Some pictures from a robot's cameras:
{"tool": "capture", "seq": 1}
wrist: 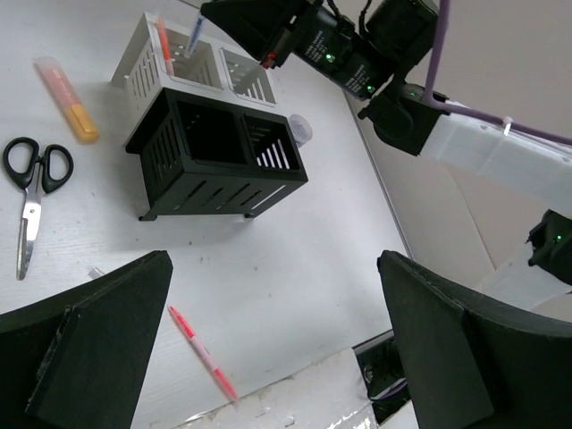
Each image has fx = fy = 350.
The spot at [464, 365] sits 8.0cm from the camera.
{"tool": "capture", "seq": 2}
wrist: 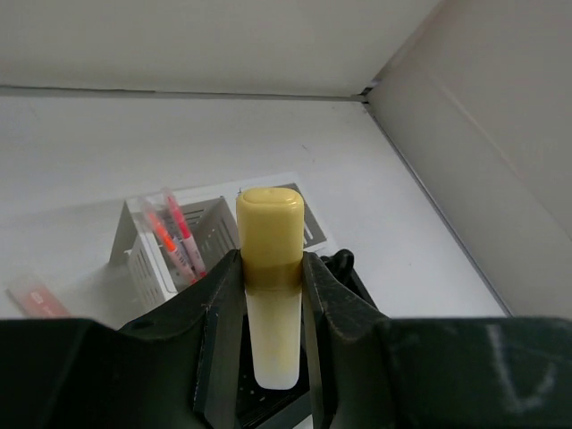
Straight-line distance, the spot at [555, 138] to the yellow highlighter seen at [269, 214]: 73.8cm.
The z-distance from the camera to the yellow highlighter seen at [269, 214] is 11.6cm.
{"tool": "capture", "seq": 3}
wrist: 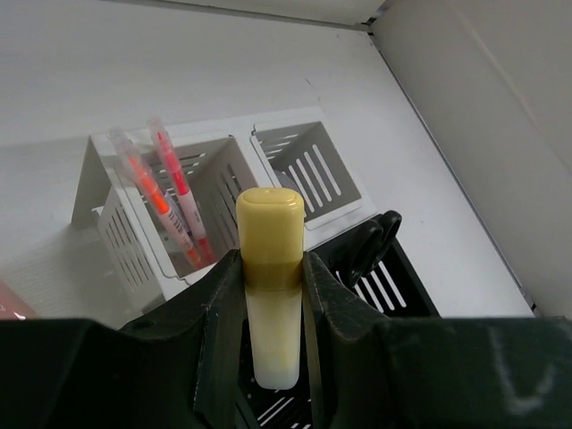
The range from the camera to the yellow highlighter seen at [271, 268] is 12.8cm.
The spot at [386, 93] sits 66.0cm from the camera.
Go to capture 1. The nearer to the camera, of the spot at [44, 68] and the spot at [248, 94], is the spot at [44, 68].
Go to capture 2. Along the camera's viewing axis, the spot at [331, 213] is 58.8cm out.
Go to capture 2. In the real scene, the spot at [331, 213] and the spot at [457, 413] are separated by 56.4cm, point to point.
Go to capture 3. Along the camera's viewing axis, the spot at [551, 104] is 60.8cm out.
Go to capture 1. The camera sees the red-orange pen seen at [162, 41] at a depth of 40.5cm.
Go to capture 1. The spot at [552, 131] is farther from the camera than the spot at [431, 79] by 34.2cm.
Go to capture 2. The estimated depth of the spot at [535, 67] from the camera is 64.0cm.
